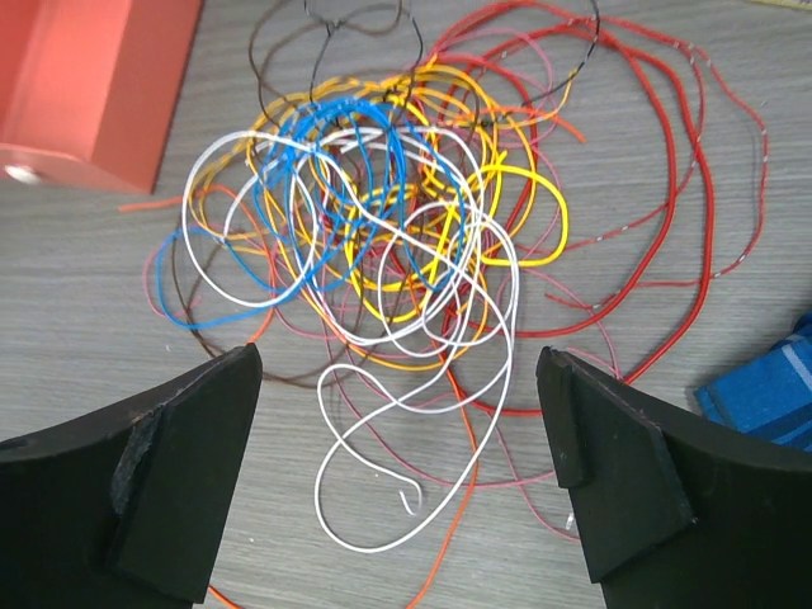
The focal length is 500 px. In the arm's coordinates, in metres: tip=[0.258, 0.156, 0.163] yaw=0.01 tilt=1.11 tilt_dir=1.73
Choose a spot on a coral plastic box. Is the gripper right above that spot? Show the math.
Coral plastic box: pixel (91, 69)
Going straight down, the gripper lands at: (479, 387)
Error right in the picture: about -0.317 m
Error up in the picture: about 0.268 m
Picture right, in the arm's axes = (cos(yaw), sin(yaw)) = (cos(0.01), sin(0.01)) = (1.000, 0.010)
Picture up, in the arm's axes = (-sin(yaw), cos(yaw)) = (-0.010, 1.000)
Move = error right * picture right + error up * picture up = -0.317 * (1.000, 0.010) + 0.268 * (-0.010, 1.000) = (-0.320, 0.265) m
Target = tip + move = (0.258, 0.156) + (-0.320, 0.265) = (-0.062, 0.421) m
Distance to move = sqrt((-0.320)^2 + 0.265^2) = 0.415 m
Lined up (within 0.02 m)? 0.415 >= 0.02, so no
